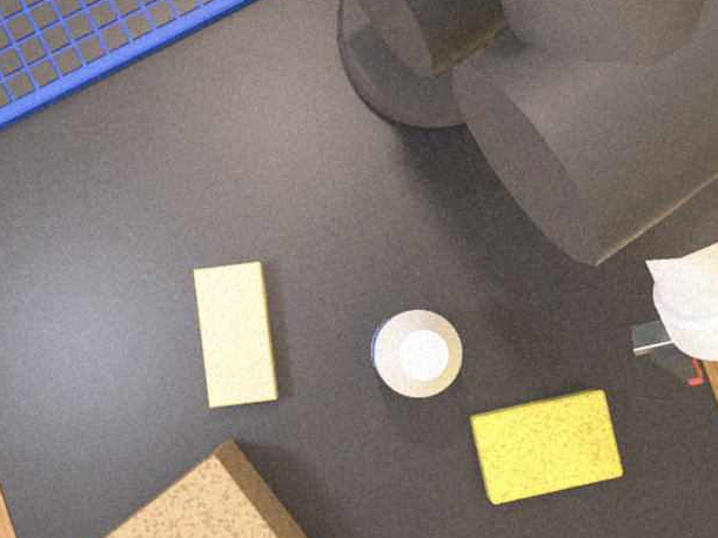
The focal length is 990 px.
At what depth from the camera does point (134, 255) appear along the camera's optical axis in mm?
726

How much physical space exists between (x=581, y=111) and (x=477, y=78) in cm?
5.0

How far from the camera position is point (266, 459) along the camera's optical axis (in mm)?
718

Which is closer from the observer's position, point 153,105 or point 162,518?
point 162,518

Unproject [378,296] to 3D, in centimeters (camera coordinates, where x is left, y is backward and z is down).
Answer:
(-1.5, -72.7, 2.0)

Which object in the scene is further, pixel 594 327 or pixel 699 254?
pixel 594 327

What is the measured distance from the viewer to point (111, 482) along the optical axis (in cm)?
71.5

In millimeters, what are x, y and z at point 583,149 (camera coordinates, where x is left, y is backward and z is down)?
(-87, -387, -46)

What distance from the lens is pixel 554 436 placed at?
27.38 inches

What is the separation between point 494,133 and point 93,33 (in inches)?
15.29

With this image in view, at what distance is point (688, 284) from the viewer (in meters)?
0.502

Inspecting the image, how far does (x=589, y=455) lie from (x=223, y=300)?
0.279m

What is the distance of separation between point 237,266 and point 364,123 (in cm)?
14.3

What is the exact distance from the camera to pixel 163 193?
0.729 m

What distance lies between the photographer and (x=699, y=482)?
28.46 inches

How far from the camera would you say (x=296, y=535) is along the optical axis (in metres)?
0.685
